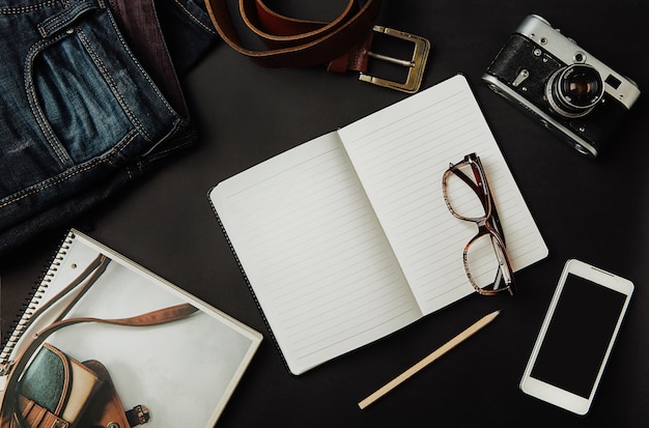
Where along the depth axis is the open notebook @ (368, 225), counting from the camera?
Approximately 81.0 cm
What's the distance from my viewpoint to the spot at (238, 25)?
Approximately 84.5 cm
Compute the depth of the vintage film camera @ (561, 85) in camera coordinates.
Approximately 77.9 cm
What's the range from the camera to the eyeglasses @ (487, 222)?
Approximately 80.1 cm
Find the depth of the belt buckle @ (411, 63).
Approximately 82.2 cm
Using depth, how far is the eyeglasses @ (487, 222) from the white smartphone @ (576, 336)?
Approximately 14.4 cm
Next, the distance between the belt buckle @ (411, 63) and the vintage film camera @ (561, 85).
Approximately 14.8 cm
